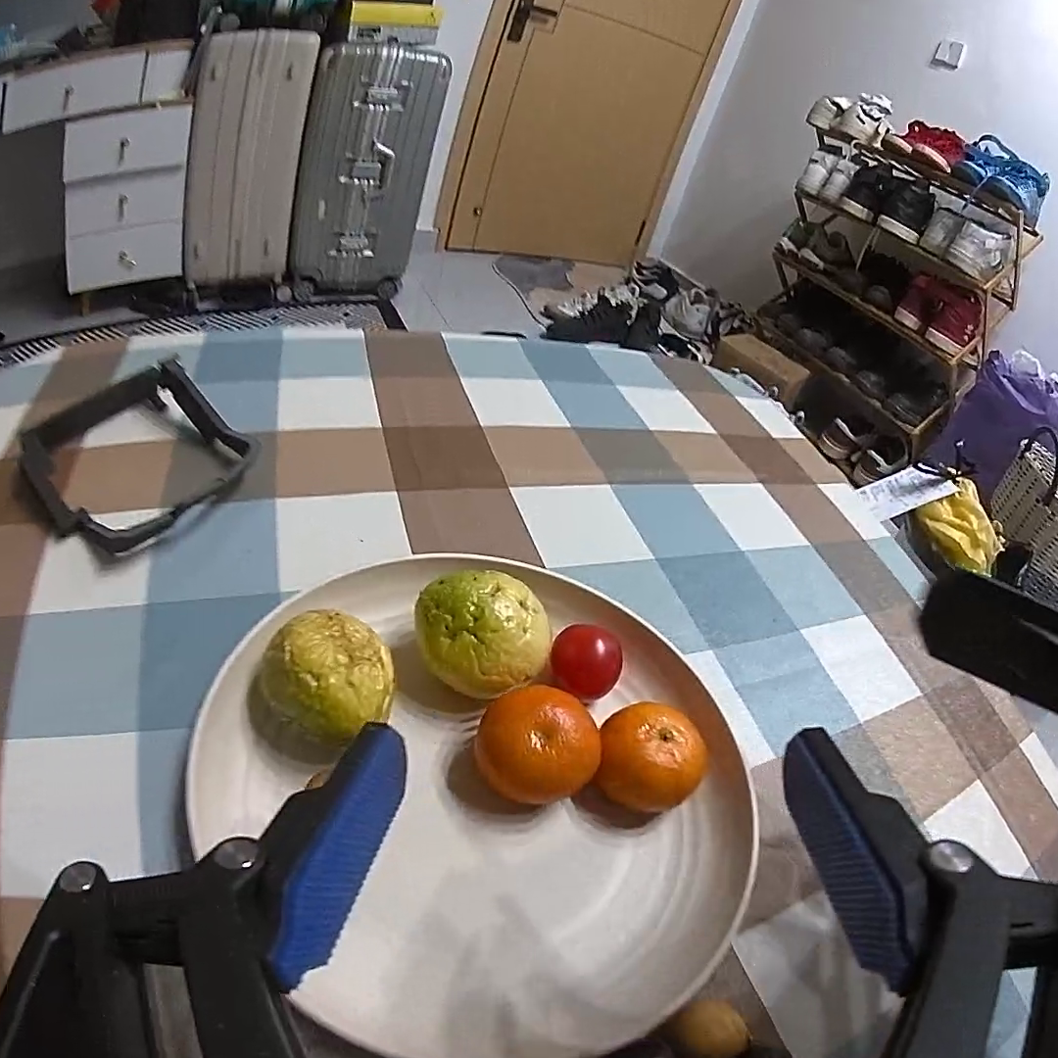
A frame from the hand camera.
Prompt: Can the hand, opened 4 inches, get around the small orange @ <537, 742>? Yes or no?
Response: yes

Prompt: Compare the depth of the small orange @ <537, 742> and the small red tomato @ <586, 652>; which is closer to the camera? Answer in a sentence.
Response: For the small orange @ <537, 742> versus the small red tomato @ <586, 652>, closer to the camera is the small orange.

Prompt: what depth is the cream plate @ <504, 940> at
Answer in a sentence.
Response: The distance between the lens and the cream plate @ <504, 940> is 16.9 centimetres.

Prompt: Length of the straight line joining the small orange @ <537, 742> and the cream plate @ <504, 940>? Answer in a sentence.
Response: A straight line from the small orange @ <537, 742> to the cream plate @ <504, 940> would be 6.9 centimetres long.

